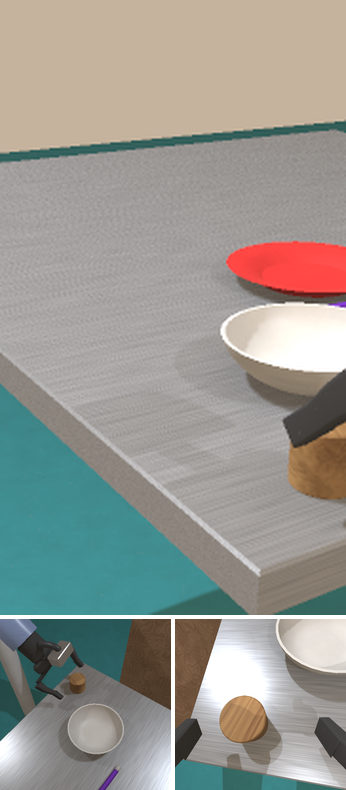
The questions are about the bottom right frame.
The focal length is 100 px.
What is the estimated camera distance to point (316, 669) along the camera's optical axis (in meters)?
0.102

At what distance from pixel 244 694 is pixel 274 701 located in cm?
4.1

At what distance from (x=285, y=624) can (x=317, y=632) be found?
0.163 ft

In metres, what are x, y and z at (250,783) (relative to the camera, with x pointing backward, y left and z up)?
(-0.825, 0.080, -0.629)

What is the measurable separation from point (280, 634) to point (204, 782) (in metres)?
1.151

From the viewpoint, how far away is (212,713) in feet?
0.452

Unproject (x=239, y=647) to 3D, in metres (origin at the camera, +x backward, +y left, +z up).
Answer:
(-0.166, 0.033, 0.090)

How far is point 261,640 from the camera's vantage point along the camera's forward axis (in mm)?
165

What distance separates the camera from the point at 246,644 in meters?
0.166

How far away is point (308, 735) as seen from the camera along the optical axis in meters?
0.115

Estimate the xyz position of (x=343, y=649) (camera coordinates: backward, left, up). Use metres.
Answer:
(-0.138, -0.109, 0.073)

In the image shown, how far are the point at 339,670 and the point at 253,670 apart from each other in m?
0.101

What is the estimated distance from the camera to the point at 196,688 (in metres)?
0.593

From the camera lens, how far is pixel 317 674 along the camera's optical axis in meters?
0.136

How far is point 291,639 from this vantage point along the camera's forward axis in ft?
0.482

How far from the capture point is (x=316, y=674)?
0.447 feet

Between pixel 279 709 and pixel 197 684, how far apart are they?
61.7 centimetres

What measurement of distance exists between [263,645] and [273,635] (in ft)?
0.079
